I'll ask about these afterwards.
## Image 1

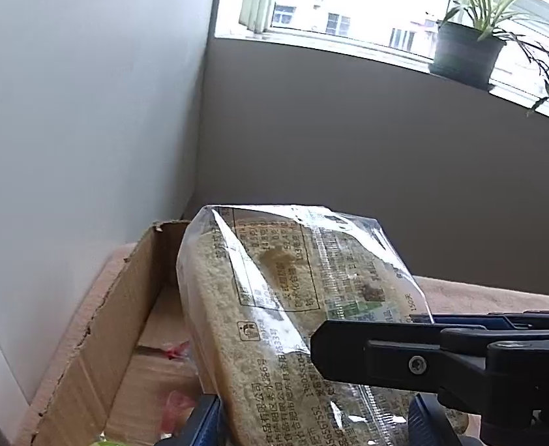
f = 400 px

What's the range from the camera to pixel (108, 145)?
356 millimetres
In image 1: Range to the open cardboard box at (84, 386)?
186 millimetres
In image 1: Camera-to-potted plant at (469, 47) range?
659 millimetres
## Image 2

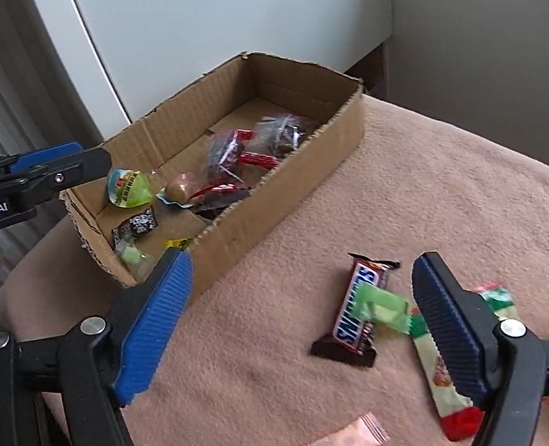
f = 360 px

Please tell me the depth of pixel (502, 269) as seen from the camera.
222 millimetres
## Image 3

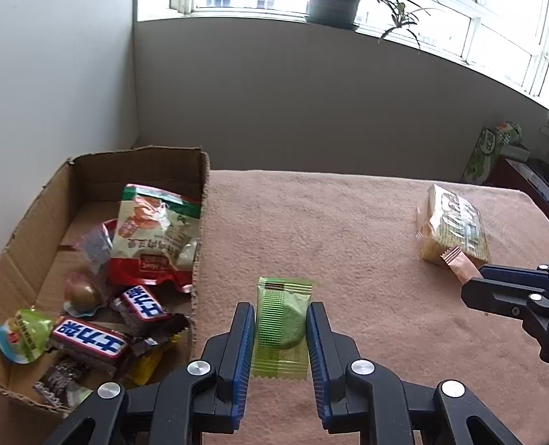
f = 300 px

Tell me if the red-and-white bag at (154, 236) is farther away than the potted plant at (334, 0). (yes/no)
no
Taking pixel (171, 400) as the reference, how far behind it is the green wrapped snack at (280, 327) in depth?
48 millimetres
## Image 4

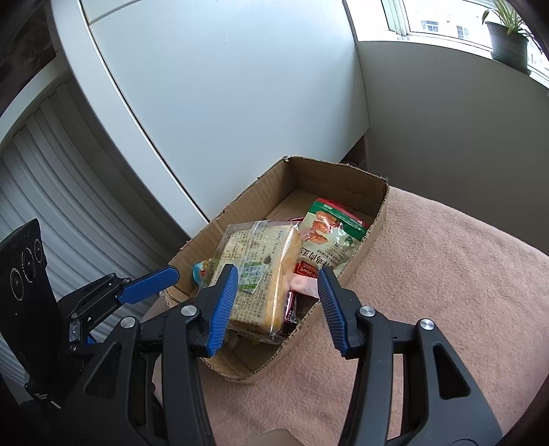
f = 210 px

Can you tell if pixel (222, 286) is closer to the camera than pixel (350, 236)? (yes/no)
yes
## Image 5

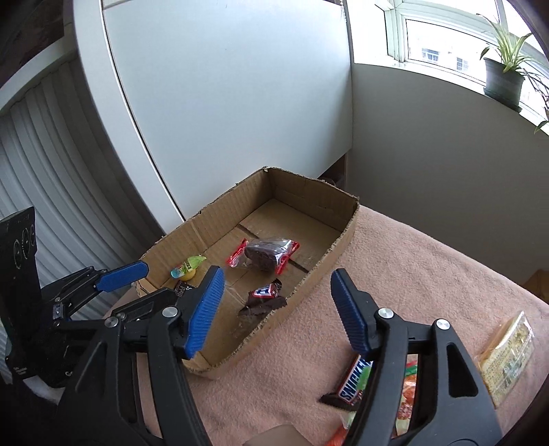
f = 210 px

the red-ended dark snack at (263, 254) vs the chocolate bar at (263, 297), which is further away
the red-ended dark snack
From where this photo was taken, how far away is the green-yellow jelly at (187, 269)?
247 millimetres
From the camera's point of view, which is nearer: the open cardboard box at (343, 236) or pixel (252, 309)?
pixel (252, 309)
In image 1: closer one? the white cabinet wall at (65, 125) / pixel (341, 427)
pixel (341, 427)
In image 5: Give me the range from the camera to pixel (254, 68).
299 millimetres
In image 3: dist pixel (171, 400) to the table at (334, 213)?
295 millimetres
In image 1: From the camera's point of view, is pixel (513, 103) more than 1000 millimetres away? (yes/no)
no
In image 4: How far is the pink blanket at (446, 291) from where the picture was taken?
160 millimetres
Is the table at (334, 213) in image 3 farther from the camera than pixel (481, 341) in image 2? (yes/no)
yes
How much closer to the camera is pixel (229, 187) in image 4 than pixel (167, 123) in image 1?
205 millimetres
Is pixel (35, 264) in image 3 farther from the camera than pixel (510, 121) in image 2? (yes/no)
no
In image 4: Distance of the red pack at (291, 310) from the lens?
181 millimetres
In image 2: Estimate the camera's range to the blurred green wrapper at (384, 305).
212 millimetres
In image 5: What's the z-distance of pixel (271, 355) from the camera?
181 millimetres
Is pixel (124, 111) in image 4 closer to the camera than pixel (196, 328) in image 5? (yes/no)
no
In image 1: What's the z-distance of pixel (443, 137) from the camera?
735 millimetres
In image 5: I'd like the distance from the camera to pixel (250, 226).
315 millimetres
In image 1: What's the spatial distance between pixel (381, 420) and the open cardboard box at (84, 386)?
161 millimetres
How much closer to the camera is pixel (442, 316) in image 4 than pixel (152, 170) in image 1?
365 millimetres
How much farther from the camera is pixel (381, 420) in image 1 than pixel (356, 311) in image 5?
31 millimetres
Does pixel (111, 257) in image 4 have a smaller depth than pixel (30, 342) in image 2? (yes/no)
no
